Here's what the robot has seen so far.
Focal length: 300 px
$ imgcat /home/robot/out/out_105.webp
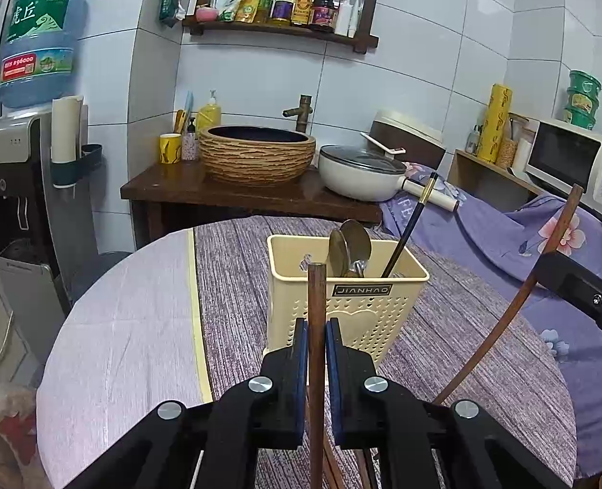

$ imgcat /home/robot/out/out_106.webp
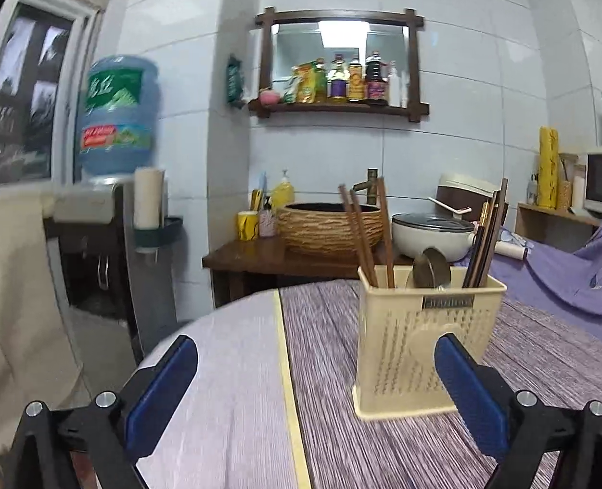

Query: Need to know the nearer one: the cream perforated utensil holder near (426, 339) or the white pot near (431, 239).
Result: cream perforated utensil holder
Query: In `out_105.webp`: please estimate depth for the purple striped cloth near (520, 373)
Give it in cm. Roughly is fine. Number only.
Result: 33
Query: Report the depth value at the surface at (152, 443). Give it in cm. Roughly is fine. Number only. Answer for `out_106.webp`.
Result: 6
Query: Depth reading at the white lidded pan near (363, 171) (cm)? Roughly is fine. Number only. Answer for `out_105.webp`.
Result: 80
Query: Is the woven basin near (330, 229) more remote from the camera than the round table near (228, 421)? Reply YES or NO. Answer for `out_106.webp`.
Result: YES
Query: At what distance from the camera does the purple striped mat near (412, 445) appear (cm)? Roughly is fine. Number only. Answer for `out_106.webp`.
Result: 23
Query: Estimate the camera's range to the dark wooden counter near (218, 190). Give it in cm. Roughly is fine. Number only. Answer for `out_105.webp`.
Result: 81
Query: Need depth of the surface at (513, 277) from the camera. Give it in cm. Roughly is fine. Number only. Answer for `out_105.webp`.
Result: 66
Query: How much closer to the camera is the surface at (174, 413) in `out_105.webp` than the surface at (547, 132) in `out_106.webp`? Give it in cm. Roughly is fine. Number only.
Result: 80
